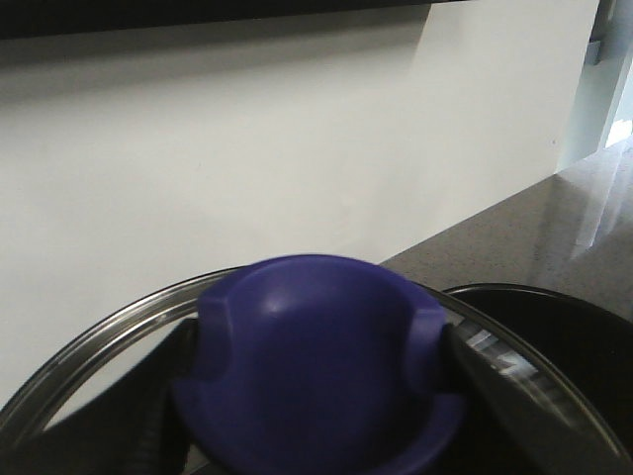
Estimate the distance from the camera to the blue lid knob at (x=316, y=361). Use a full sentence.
The scene depth at the blue lid knob at (x=316, y=361) is 10.8 centimeters.
